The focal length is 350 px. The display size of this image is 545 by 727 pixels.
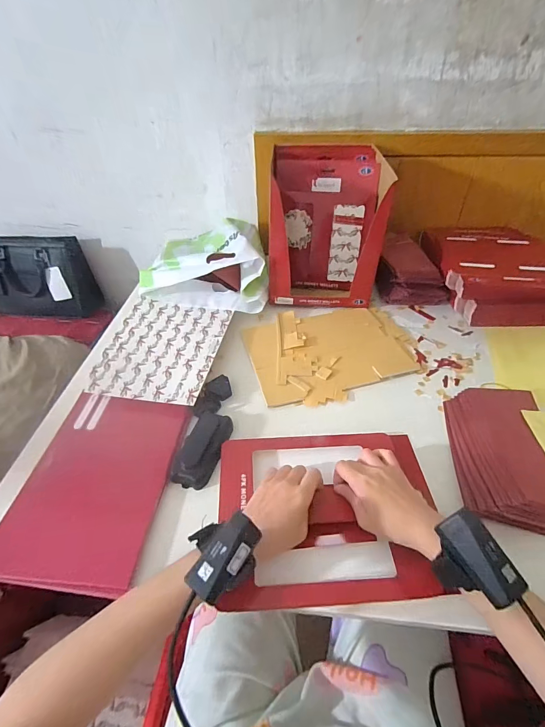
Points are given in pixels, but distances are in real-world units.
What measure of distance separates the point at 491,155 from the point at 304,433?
699mm

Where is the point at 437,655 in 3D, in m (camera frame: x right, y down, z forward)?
(0.205, 0.363, 0.437)

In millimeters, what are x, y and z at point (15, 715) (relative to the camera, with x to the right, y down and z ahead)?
(-188, 258, 258)

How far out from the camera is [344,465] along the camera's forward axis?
1.364ft

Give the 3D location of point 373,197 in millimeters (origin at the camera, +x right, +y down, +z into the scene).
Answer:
(191, -313, 664)

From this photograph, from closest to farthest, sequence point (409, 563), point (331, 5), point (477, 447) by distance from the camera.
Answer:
point (409, 563), point (477, 447), point (331, 5)

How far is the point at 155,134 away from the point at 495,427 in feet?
2.791

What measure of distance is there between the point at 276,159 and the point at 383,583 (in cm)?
71.9

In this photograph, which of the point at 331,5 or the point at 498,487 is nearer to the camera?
the point at 498,487

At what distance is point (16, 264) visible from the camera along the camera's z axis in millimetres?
900

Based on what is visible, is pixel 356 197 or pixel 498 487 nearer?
pixel 498 487

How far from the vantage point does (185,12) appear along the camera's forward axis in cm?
62.2

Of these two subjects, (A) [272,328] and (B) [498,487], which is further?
(A) [272,328]

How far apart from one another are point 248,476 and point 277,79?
0.734 metres

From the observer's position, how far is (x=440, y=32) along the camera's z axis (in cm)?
62.2

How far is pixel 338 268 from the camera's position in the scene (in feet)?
2.396

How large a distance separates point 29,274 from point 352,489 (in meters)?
0.948

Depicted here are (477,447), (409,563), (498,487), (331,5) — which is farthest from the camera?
(331,5)

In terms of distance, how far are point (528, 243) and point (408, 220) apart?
0.243 metres

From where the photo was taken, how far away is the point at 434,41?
0.630 metres

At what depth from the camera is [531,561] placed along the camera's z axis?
408mm

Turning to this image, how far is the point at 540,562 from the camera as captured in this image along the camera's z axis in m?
0.404

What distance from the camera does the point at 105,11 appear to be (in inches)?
24.96
